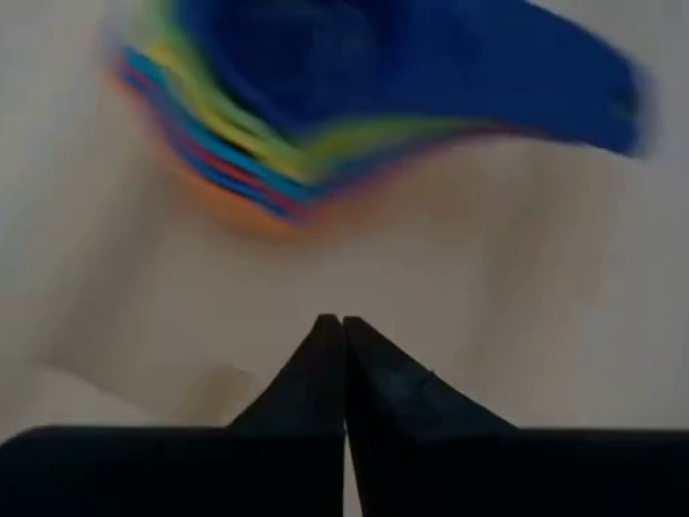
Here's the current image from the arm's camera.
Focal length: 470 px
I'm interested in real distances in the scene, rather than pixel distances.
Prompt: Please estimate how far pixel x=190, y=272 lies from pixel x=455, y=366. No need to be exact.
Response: 0.11 m

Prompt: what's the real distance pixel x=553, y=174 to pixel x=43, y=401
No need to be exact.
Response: 0.21 m

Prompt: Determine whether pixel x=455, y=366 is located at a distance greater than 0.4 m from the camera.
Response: no

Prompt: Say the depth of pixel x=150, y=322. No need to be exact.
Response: 0.16 m

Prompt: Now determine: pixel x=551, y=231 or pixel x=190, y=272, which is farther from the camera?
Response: pixel x=551, y=231

